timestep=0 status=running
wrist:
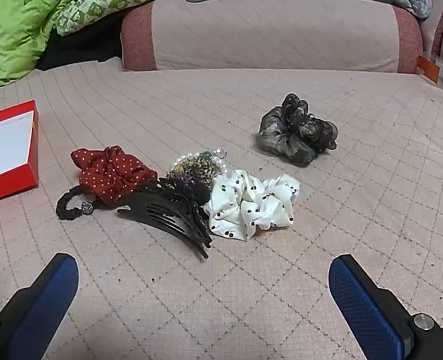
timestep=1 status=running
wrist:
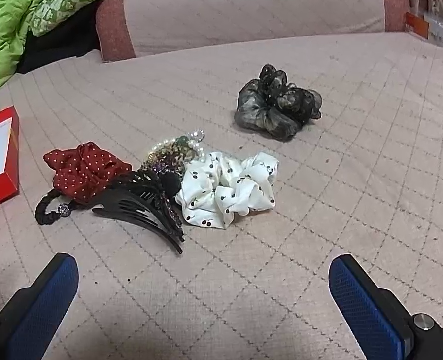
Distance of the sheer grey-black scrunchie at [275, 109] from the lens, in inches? 12.8 in
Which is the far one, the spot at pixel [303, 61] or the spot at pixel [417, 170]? The spot at pixel [303, 61]
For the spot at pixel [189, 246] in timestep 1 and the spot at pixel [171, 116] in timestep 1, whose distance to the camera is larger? The spot at pixel [171, 116] in timestep 1
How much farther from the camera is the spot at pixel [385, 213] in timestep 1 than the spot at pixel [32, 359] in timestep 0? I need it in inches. 6.6 in
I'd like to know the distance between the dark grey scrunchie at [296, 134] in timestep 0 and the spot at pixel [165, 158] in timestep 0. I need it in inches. 6.4 in
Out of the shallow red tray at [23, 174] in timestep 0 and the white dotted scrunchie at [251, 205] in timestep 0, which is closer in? The white dotted scrunchie
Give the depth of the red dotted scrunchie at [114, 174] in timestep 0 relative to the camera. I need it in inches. 12.0 in
